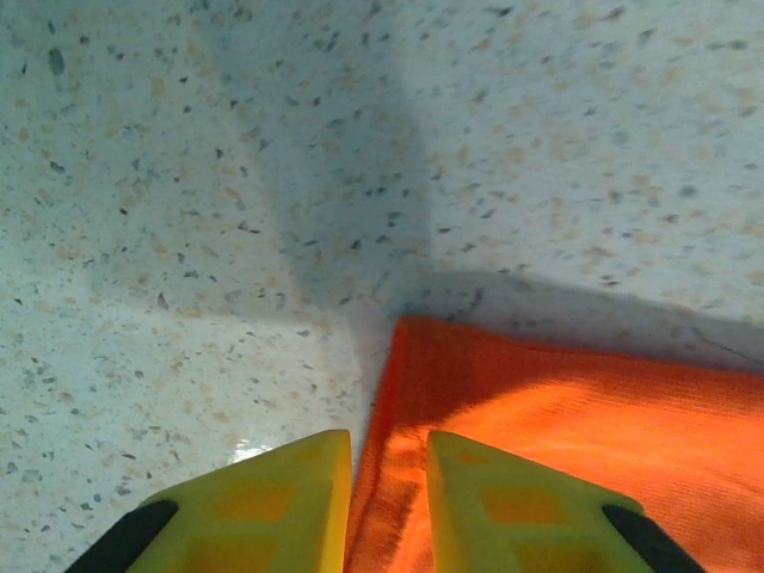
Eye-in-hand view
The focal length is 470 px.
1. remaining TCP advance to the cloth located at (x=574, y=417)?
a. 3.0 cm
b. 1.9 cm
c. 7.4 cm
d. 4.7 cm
b
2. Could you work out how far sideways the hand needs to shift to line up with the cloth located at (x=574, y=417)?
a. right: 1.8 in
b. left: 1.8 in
a
